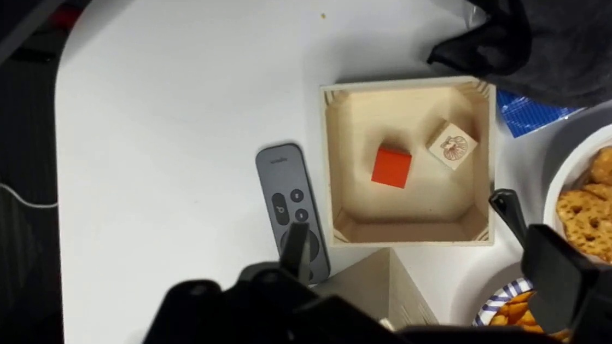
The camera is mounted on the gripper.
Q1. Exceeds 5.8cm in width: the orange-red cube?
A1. no

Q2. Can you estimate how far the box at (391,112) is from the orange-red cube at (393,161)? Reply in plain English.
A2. That's roughly 5.0cm.

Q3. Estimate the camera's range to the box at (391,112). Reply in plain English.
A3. It's about 36.4cm away.

